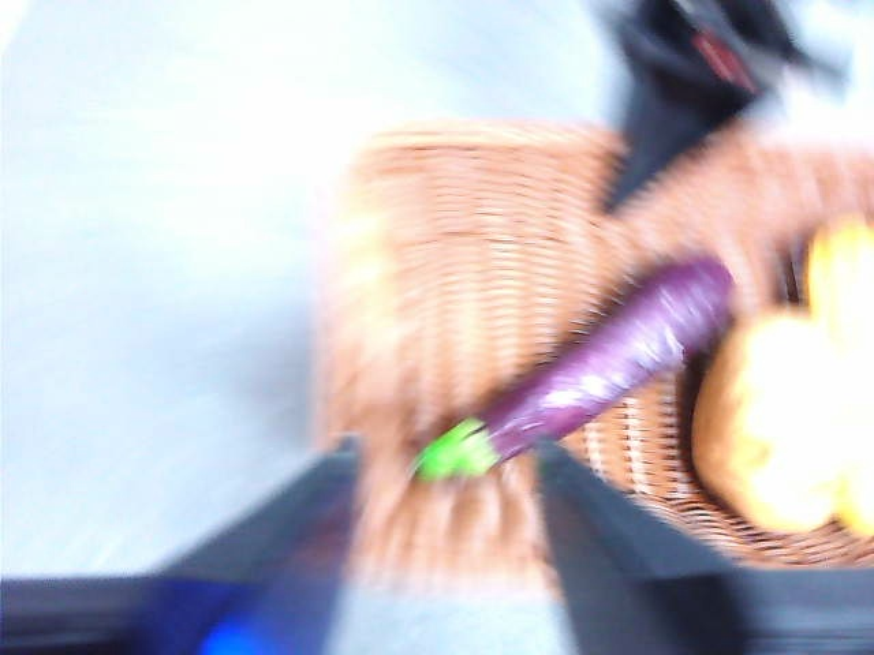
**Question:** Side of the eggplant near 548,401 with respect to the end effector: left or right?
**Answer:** Easy: right.

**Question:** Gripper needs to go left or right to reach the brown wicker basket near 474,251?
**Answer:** It's right for the brown wicker basket near 474,251.

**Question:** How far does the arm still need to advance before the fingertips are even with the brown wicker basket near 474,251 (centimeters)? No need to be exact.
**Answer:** 18 centimeters.

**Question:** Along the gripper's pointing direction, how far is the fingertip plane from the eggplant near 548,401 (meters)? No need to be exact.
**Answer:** 0.12 meters more.

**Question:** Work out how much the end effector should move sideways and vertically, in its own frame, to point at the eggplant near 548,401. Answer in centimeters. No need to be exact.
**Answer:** It's 4 centimeters to the right and 5 centimeters down.

